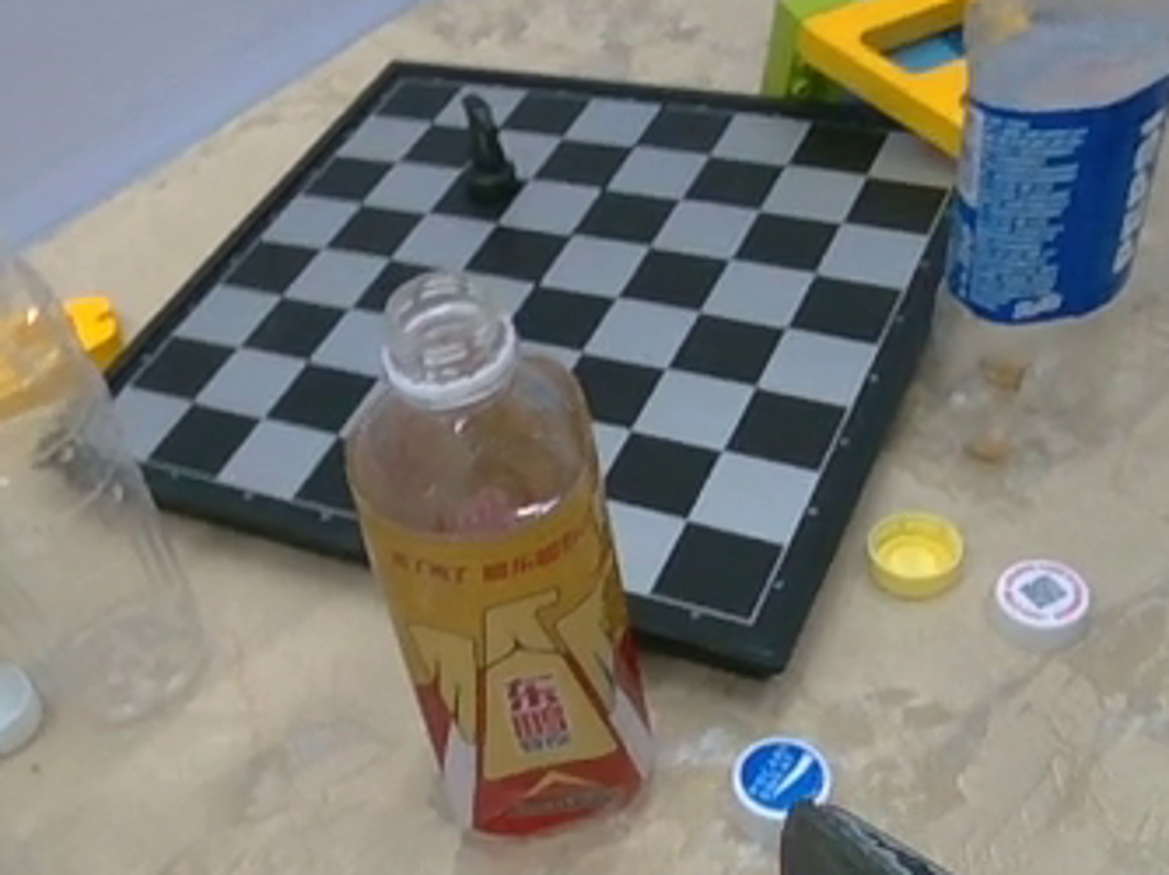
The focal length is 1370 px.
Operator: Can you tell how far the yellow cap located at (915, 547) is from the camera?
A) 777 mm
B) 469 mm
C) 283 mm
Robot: B
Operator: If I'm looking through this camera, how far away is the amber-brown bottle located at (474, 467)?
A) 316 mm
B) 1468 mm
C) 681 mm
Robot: A
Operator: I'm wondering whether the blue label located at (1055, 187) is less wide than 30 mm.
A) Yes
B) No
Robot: B
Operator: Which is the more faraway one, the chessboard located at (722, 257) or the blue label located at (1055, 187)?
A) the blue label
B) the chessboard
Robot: B
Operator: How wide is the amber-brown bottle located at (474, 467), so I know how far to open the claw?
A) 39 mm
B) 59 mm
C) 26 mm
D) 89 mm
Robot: B
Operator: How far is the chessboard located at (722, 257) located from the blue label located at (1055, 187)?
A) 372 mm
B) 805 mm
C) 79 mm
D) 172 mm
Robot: D
